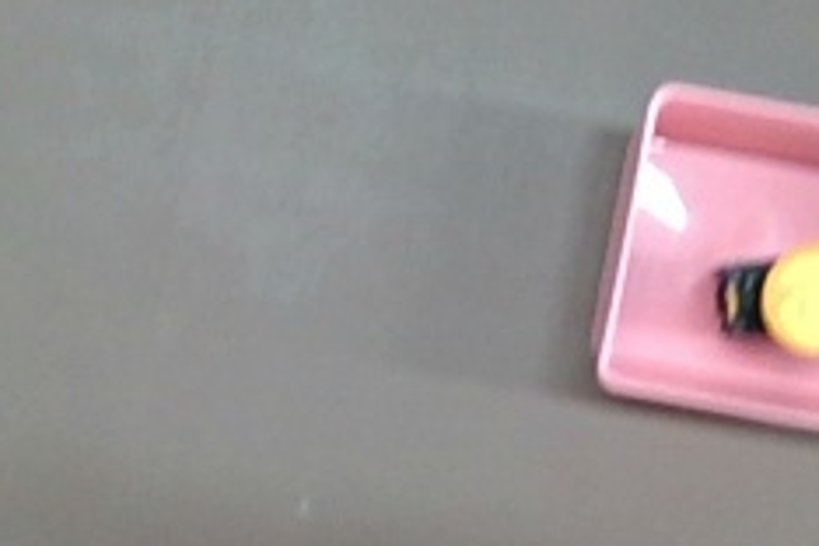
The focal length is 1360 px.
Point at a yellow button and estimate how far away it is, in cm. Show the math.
Location: (817, 299)
Opposite edges: (817, 243), (817, 355)
Size in the image = 355 - 243 = 112 px
Physical size ≈ 3.9 cm
Distance = focal length × physical size / size in the image = 1360 × 3.9 / 112 = 47.4 cm
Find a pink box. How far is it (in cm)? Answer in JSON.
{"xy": [740, 176], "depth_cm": 55.1}
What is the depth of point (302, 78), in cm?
54.6
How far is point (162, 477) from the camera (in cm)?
56.6
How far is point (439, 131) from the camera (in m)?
0.55
